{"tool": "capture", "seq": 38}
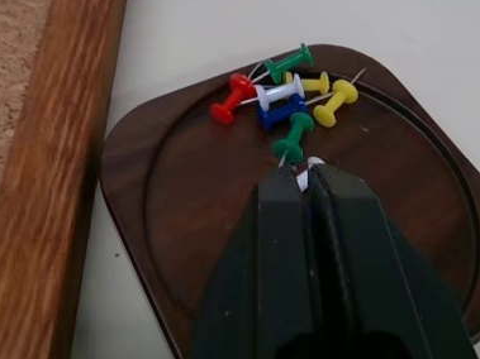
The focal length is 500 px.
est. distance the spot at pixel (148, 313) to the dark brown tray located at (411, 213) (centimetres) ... 7
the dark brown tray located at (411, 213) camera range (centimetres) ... 13
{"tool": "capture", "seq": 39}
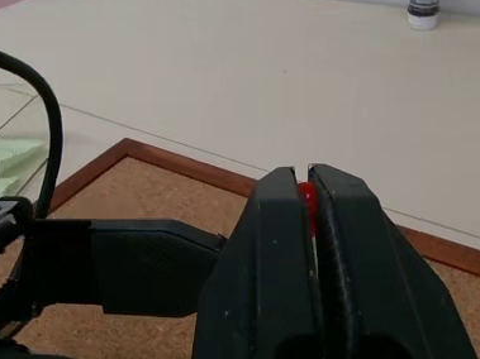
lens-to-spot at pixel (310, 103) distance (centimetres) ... 46
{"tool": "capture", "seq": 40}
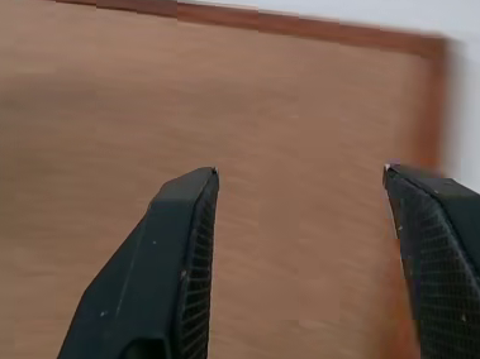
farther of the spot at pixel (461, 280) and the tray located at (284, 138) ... tray located at (284, 138)
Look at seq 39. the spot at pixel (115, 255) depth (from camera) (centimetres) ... 15
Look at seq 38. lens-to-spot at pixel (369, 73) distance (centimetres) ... 15
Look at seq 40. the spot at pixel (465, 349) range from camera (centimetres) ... 7
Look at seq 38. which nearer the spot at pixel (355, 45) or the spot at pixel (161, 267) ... spot at pixel (161, 267)
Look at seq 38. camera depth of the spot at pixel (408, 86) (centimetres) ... 16
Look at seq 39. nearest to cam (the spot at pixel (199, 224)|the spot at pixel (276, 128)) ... spot at pixel (199, 224)
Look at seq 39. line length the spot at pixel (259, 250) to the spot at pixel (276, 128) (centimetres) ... 36
